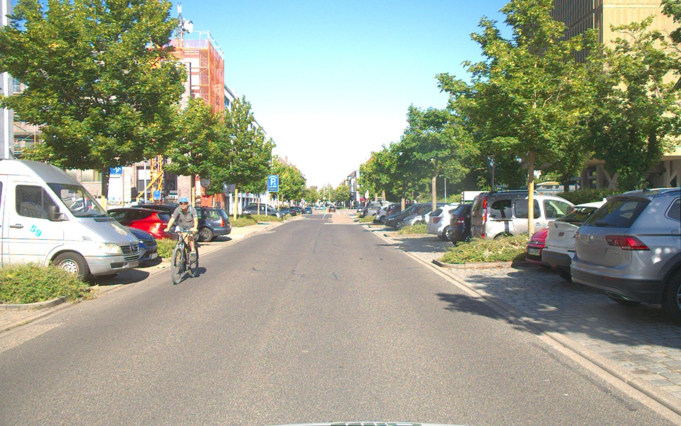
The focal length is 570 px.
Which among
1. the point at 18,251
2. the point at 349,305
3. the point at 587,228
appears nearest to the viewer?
the point at 587,228

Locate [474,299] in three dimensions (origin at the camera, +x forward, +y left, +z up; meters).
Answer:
(9.29, -2.08, -1.40)

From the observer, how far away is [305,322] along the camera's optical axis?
7.38 metres

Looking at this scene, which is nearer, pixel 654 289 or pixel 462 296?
pixel 654 289

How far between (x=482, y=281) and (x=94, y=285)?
7.47 meters

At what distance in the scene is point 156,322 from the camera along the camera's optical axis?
25.0 ft

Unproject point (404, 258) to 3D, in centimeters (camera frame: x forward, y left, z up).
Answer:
(1634, -167, -134)

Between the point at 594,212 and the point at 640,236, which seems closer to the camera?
the point at 640,236

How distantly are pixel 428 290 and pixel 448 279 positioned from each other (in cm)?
178

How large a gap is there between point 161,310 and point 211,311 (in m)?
0.89

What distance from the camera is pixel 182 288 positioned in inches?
426

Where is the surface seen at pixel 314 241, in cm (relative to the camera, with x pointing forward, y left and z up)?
(2379, 132, -125)

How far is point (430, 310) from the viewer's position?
27.3 ft

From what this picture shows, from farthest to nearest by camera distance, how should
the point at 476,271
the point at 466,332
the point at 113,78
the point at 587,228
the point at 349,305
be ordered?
the point at 113,78, the point at 476,271, the point at 349,305, the point at 587,228, the point at 466,332

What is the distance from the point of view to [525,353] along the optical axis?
5.96 metres

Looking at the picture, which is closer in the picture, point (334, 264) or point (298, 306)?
point (298, 306)

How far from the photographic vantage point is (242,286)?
1085cm

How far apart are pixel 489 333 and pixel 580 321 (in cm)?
142

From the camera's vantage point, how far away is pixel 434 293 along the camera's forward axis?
388 inches

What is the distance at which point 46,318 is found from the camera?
8456 millimetres

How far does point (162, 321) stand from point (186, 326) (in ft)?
1.61

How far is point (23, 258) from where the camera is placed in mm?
11077

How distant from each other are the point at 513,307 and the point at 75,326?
615cm
